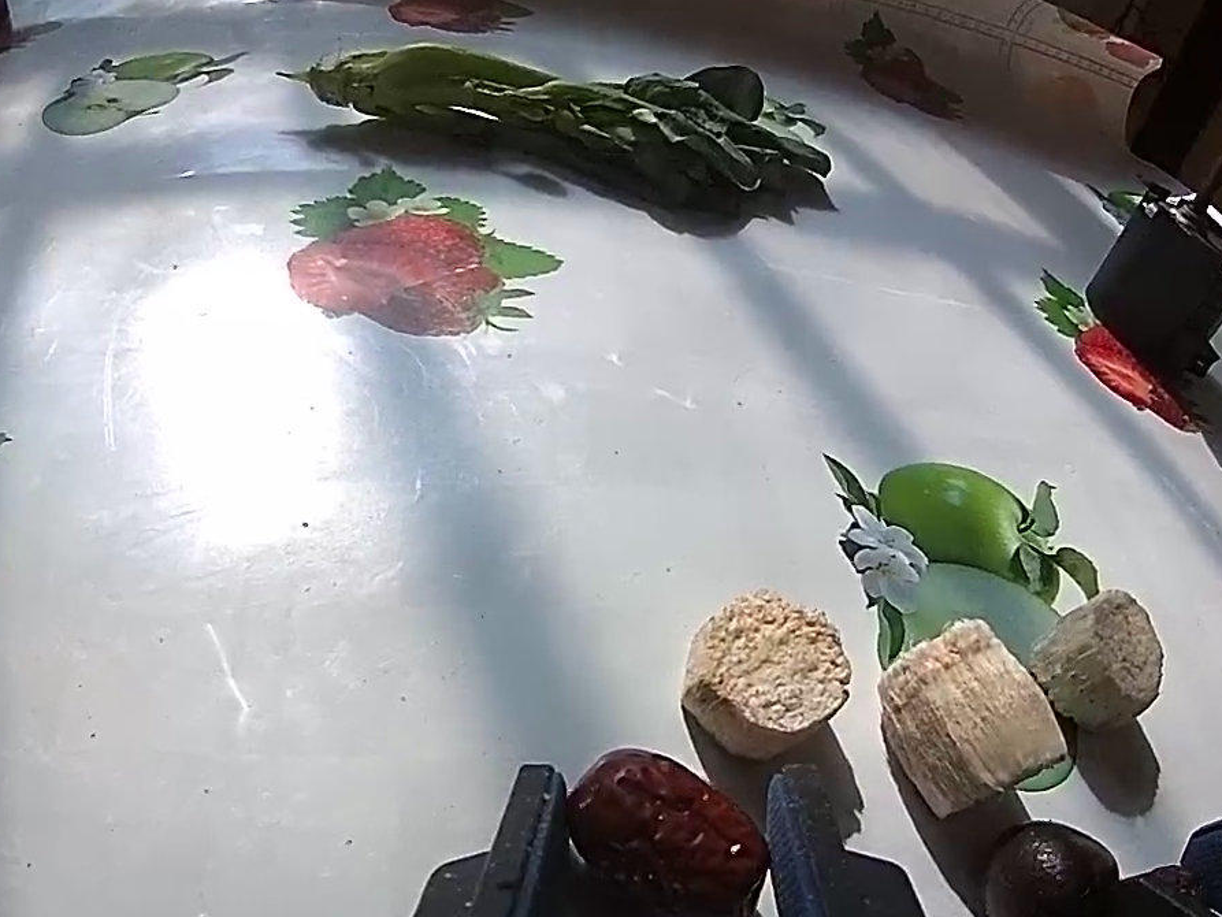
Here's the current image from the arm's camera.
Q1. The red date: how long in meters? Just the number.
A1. 0.03

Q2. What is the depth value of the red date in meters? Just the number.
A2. 0.11

